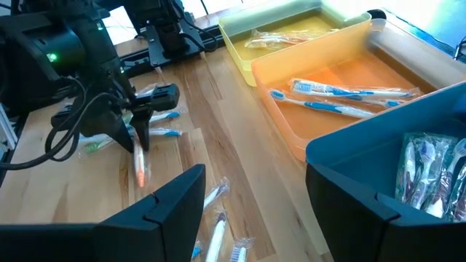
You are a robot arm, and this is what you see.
**Question:** What forward distance along the tool axis separates the fingertips from the toothbrush @ (304, 87)?
**Answer:** 30.3 cm

**Question:** Lateral offset, tool tip to the toothbrush @ (304, 87)?
**Answer:** right 10.2 cm

